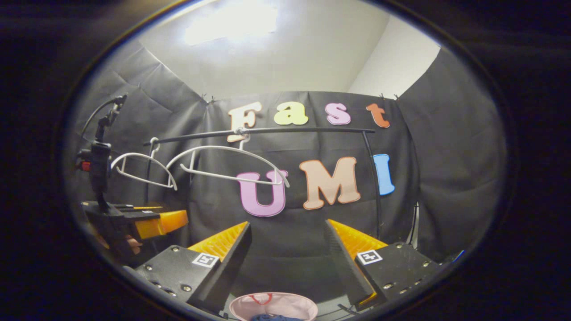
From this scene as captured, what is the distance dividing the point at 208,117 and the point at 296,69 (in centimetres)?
143.3

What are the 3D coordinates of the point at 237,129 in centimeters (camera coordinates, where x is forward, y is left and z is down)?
(41.7, 15.6, -12.2)

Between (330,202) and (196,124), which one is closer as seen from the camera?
(330,202)

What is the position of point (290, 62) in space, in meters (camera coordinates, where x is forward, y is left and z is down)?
(1.414, -0.048, -1.519)

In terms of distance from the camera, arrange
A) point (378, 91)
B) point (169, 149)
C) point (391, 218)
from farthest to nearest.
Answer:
1. point (378, 91)
2. point (391, 218)
3. point (169, 149)

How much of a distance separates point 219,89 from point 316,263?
2.498m

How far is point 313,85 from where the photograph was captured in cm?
191.6

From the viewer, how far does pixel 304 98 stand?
104.4cm

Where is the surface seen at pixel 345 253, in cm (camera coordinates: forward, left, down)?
(8.0, -4.4, 7.5)

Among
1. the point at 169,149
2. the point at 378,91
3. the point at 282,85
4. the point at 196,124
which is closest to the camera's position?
the point at 169,149

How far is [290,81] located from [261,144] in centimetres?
157.8

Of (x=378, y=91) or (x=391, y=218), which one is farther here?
(x=378, y=91)

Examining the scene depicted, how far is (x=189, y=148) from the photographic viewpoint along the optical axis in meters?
0.733

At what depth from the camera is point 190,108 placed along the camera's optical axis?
78.8 cm

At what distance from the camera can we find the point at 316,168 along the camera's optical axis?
779 mm

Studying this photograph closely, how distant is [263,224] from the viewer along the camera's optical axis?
698 mm

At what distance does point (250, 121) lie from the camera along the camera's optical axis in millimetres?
941

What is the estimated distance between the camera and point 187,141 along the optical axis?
72.8 cm

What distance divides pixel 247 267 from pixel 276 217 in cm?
41.5

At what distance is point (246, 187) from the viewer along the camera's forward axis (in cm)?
77.5

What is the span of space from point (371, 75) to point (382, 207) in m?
2.052

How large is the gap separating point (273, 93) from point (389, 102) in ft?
3.851

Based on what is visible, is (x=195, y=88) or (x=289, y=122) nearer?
(x=289, y=122)
